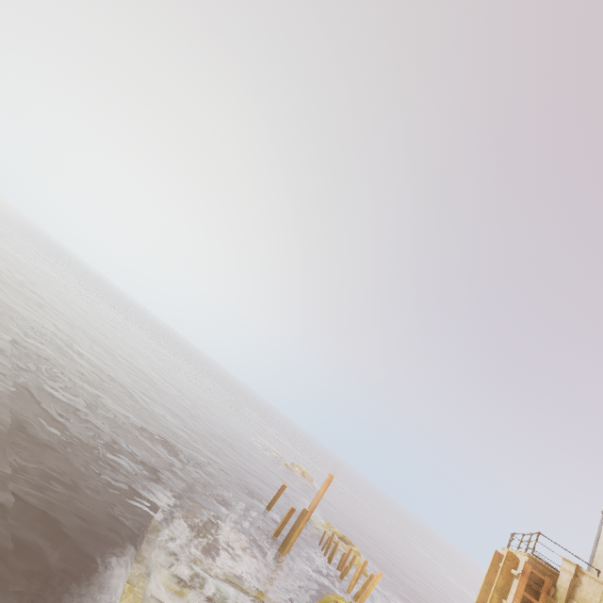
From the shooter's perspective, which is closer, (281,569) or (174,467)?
(281,569)

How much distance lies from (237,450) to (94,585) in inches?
1285

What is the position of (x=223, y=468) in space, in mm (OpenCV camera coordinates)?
(-7376, 15869, 28609)

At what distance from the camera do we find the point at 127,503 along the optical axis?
14.0m

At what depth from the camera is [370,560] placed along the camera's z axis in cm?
3612

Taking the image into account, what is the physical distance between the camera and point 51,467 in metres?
12.6

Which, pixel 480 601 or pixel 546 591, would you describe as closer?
pixel 546 591

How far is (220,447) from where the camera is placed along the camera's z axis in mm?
35250

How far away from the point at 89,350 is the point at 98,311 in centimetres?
4370

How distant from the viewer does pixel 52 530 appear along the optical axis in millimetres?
9953

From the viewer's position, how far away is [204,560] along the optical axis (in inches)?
500

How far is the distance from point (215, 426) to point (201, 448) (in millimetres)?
14933

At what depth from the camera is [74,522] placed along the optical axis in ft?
35.8

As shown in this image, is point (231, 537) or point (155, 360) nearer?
point (231, 537)

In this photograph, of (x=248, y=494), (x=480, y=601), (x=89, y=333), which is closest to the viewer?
(x=480, y=601)

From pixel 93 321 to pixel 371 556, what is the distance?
55352 millimetres

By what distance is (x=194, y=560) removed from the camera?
40.1 feet

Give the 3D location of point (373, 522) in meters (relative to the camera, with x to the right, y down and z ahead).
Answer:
(16.81, 51.53, 70.31)

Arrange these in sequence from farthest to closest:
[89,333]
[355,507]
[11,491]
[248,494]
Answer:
1. [355,507]
2. [89,333]
3. [248,494]
4. [11,491]

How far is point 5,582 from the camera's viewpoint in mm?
7637

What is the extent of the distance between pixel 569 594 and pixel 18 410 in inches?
976

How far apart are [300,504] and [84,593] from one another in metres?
33.1

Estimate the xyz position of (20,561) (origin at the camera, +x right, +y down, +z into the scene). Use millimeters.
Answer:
(-7841, 7237, 8406)
